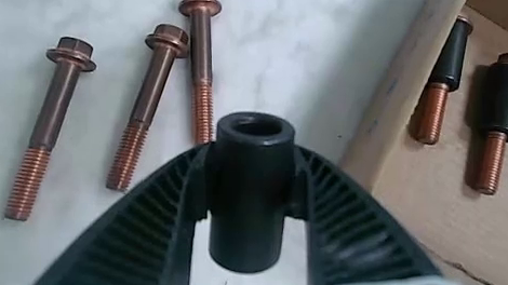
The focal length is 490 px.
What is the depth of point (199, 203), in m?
0.116
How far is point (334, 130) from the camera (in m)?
0.237
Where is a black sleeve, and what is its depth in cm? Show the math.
Location: (251, 220)
Endpoints: (246, 273), (254, 113)
Size in pixels = sqrt((254 - 246)^2 + (273 - 113)^2) = 160 px
Real size: about 4.1 cm
Depth = focal length * real size / size in pixels = 490 * 4.1 / 160 = 12.6 cm
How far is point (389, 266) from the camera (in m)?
0.087
